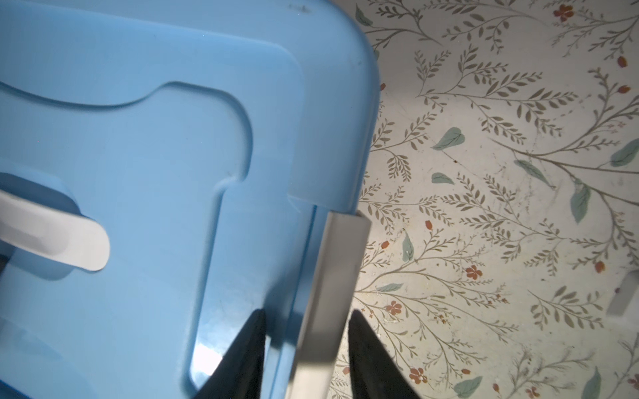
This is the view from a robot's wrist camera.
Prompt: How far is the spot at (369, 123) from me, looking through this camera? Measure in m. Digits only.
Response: 0.08

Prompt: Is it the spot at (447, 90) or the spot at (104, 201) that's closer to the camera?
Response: spot at (104, 201)

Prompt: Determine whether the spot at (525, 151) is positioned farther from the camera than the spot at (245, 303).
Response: Yes.

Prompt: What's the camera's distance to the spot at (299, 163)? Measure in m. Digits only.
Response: 0.08

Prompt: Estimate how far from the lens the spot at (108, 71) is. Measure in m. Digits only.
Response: 0.10

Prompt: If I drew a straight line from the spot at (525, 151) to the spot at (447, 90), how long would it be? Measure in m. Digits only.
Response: 0.10

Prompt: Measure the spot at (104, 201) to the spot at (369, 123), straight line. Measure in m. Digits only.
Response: 0.13

